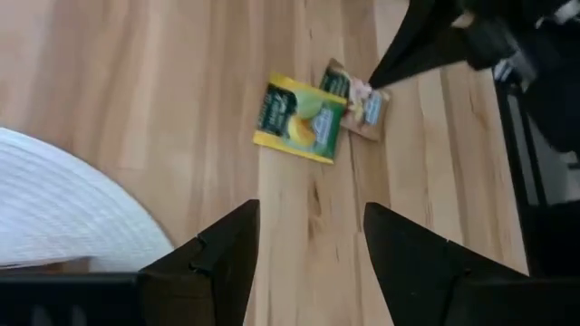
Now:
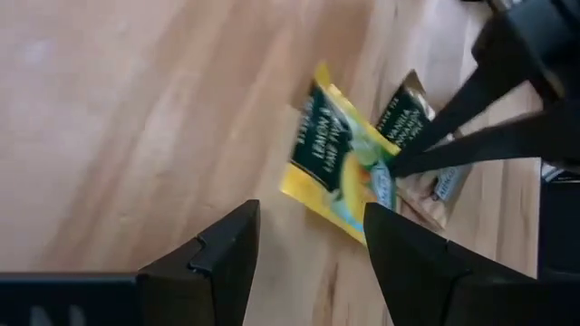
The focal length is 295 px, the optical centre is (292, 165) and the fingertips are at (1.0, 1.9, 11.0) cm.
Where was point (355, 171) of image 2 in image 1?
[298, 124]
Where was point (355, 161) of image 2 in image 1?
[298, 118]
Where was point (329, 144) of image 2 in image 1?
[279, 115]
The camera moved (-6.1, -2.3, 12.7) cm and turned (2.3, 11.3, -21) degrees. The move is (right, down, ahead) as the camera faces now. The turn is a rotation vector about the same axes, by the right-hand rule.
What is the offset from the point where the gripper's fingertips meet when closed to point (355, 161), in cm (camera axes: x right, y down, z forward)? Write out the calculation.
Match in image 1: (298, 118)
Lens distortion: small
Without the rotation = (298, 118) rotated by (-2.3, -11.3, 21) degrees = (255, 124)
Parallax in x = 255 - 355 = -100 px
Pixels from centre = 255 - 292 = -37 px
Depth = (focal length · move right - pixels from centre · move ahead) / parallax = (295 · (-6.1) - (-37) · 12.7) / (-100) = (-1799.5 - (-469.9)) / (-100) = -1329.6 / (-100) = 13.3 cm
Right of the camera = (x - centre x) · depth / focal length = (355 - 292) · 13.3 / 295 = 2.8 cm
Down from the camera = (y - centre y) · depth / focal length = (161 - 165) · 13.3 / 295 = -0.2 cm
From the fingertips = (right, down, depth) - fingertips = (2.8, -0.2, 13.3) - (1.0, 1.9, 11.0) = (1.8, -2.1, 2.3) cm
Between the fingers? no
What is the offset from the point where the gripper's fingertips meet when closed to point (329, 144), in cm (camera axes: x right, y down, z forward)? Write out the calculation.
Match in image 1: (279, 115)
Lens distortion: small
Without the rotation = (279, 115) rotated by (-2.3, -11.3, 21) degrees = (238, 114)
Parallax in x = 238 - 329 = -91 px
Pixels from centre = 238 - 292 = -54 px
Depth = (focal length · move right - pixels from centre · move ahead) / parallax = (295 · (-6.1) - (-54) · 12.7) / (-91) = (-1799.5 - (-685.8)) / (-91) = -1113.7 / (-91) = 12.2 cm
Right of the camera = (x - centre x) · depth / focal length = (329 - 292) · 12.2 / 295 = 1.5 cm
Down from the camera = (y - centre y) · depth / focal length = (144 - 165) · 12.2 / 295 = -0.9 cm
From the fingertips = (right, down, depth) - fingertips = (1.5, -0.9, 12.2) - (1.0, 1.9, 11.0) = (0.5, -2.8, 1.2) cm
Between the fingers? no
